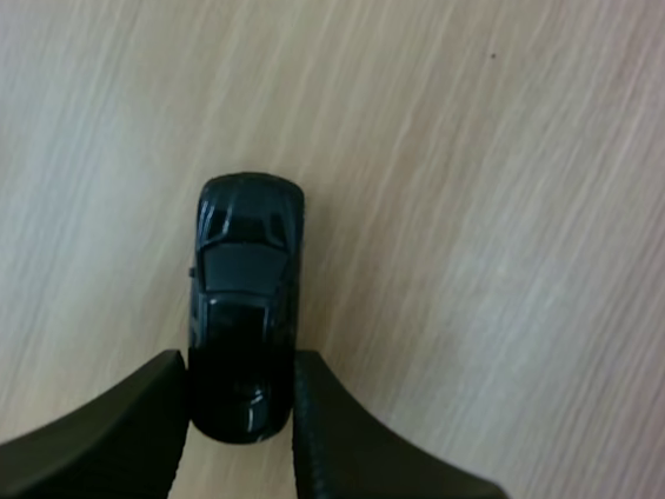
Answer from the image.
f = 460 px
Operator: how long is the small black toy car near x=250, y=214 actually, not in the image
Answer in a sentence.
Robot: The physical length of the small black toy car near x=250, y=214 comes to roughly 6.6 centimeters.
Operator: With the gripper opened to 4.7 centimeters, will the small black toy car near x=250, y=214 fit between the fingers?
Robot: Yes.
